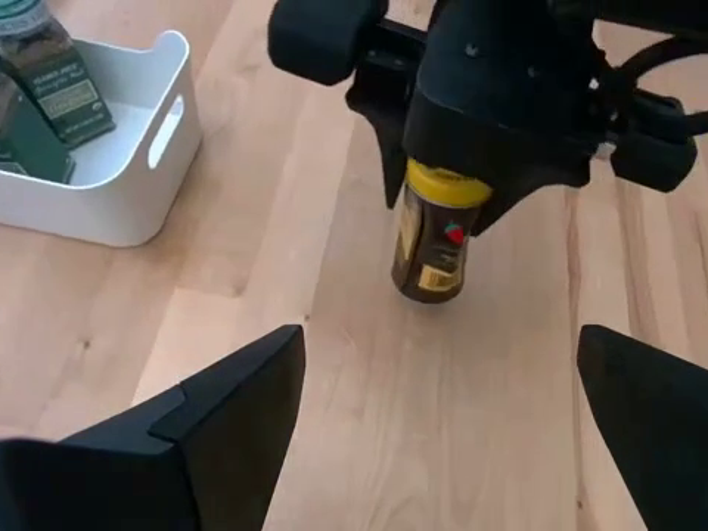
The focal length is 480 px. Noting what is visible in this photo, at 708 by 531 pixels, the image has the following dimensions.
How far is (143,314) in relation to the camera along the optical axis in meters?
0.33

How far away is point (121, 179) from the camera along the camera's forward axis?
0.933 ft

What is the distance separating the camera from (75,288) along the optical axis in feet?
1.09

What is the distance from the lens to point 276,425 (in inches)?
3.52

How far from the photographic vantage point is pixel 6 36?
29.6cm

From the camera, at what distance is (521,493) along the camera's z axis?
0.28 m

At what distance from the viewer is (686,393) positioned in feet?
0.22

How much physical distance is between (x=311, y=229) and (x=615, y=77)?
234 mm

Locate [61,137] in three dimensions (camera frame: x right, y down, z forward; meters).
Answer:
(-0.210, -0.092, 0.362)

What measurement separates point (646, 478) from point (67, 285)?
35.1 centimetres

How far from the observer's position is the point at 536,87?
14.1cm

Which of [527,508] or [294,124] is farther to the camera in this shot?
[294,124]

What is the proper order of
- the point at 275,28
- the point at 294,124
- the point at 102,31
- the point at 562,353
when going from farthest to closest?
1. the point at 102,31
2. the point at 294,124
3. the point at 562,353
4. the point at 275,28

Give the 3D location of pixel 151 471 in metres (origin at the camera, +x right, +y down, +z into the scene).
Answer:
(-0.022, 0.022, 0.054)

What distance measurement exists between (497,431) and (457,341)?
0.211 ft

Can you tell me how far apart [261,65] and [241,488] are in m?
0.43

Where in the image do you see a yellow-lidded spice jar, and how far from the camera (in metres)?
(434, 242), 0.261 metres

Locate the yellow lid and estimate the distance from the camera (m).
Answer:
(440, 188), 0.231 m

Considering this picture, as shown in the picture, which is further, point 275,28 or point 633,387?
point 275,28
